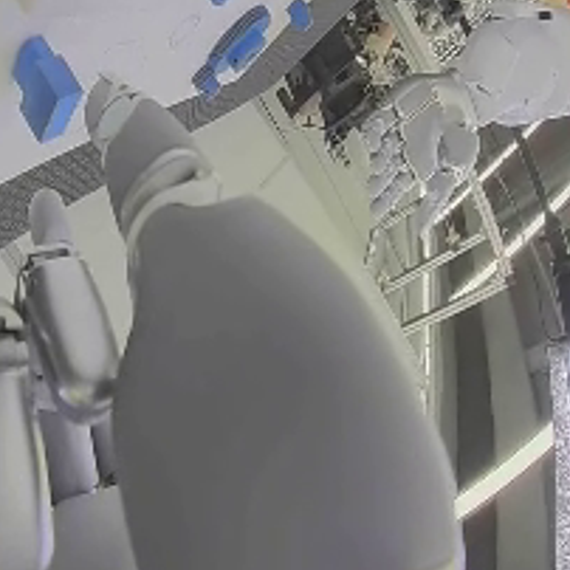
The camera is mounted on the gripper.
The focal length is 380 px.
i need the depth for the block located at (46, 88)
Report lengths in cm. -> Looks like 10.0 cm.
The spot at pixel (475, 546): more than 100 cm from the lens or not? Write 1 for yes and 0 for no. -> 1
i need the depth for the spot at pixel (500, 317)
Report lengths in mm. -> The spot at pixel (500, 317) sits about 2730 mm away.
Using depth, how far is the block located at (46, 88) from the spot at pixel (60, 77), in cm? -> Roughly 0.6 cm.
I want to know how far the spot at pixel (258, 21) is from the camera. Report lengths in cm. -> Depth: 26.8 cm.
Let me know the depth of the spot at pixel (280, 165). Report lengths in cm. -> I'd say 135.7 cm.
